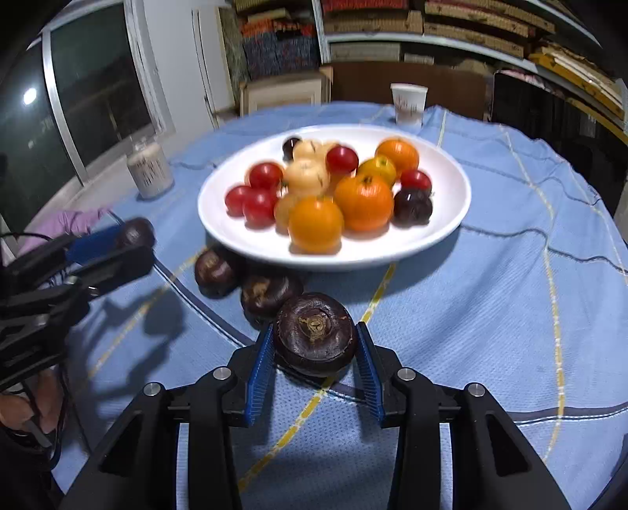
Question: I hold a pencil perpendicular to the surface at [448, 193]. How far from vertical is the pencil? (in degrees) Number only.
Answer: 42

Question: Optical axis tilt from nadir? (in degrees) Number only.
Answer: 45

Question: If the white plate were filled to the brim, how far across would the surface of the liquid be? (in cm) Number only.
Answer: 25

